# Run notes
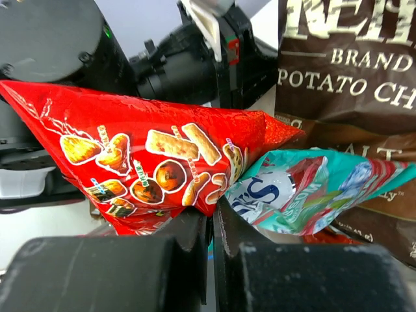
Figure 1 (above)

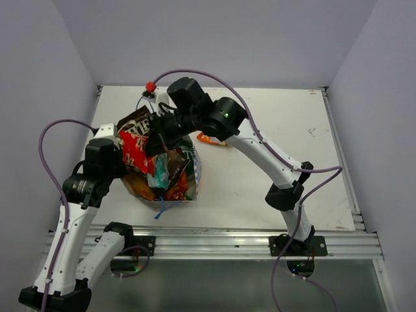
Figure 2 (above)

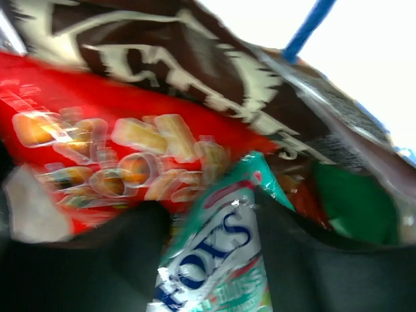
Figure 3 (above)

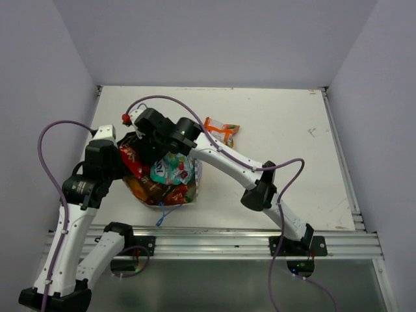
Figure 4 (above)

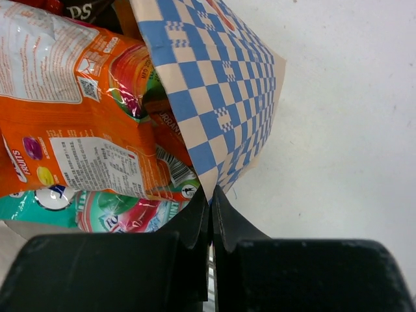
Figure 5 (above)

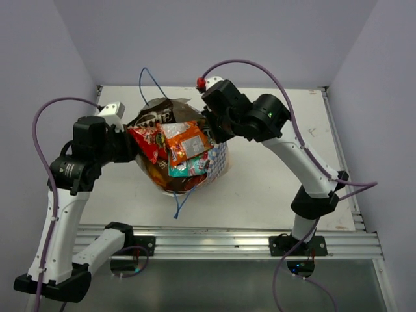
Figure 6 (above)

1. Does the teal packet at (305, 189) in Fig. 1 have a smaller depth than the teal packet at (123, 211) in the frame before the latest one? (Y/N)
Y
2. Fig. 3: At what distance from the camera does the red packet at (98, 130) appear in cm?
approx. 9.8 cm
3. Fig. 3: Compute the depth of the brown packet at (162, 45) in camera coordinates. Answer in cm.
approx. 9.9 cm
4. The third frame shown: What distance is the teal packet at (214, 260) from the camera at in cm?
approx. 11.4 cm
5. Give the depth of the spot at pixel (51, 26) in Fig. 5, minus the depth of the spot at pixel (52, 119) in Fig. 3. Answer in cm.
4.2 cm
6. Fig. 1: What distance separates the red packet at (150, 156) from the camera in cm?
approx. 9.5 cm
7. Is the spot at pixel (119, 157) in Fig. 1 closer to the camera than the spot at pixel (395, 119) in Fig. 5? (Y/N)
Y
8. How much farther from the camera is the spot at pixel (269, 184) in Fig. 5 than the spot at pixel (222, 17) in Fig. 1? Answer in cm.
32.5 cm
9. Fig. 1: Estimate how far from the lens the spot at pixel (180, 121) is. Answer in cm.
approx. 10.1 cm
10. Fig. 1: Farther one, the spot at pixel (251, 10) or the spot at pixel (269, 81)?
the spot at pixel (251, 10)
